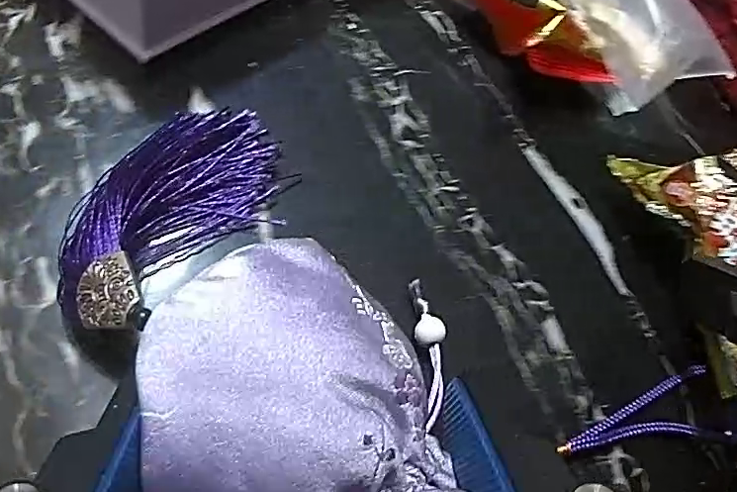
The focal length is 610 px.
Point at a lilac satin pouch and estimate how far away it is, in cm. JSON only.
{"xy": [288, 451], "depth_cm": 9.3}
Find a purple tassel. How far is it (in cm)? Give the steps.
Location: (200, 183)
Edge pixels: (118, 161), (192, 255)
Span in pixels = sqrt((192 - 118)^2 + (255 - 161)^2) = 120 px
Real span: about 3.0 cm
Depth = focal length * real span / span in pixels = 610 * 3.0 / 120 = 15.2 cm
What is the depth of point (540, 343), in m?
0.154
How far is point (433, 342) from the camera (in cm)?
14.6
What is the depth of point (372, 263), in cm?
16.2
